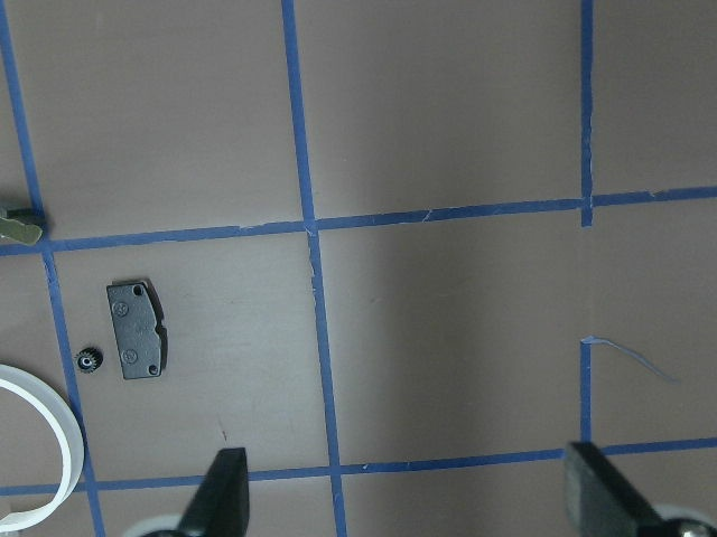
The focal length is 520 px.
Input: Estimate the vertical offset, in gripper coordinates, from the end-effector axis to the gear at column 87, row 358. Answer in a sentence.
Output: The TCP, moving up or down in gripper coordinates to center on the gear at column 87, row 358, needs to go 0.059 m down.
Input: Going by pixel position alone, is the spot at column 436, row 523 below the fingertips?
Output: Yes.
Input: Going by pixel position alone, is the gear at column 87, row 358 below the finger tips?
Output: No.
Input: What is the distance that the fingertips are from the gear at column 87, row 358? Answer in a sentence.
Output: From the end effector fingertips to the gear at column 87, row 358 it is 0.413 m.
